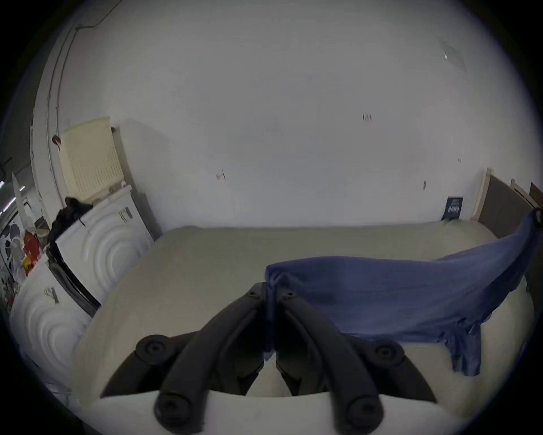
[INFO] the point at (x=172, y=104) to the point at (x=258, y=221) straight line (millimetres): 741
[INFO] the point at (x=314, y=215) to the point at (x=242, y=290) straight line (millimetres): 460
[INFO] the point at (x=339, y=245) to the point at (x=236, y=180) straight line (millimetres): 524
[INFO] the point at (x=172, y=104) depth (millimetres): 545
